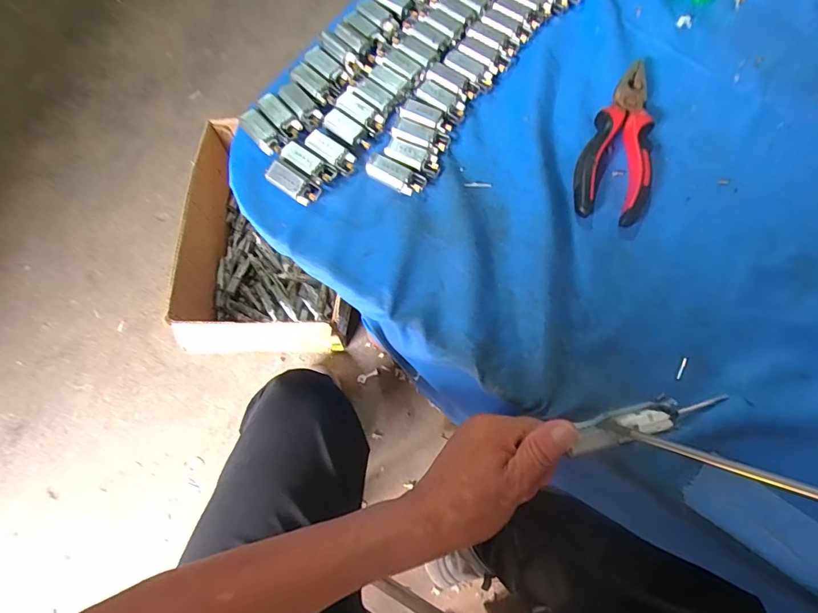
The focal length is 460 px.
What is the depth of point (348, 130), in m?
0.377
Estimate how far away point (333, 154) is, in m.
0.367
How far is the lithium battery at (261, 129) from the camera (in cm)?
37.6
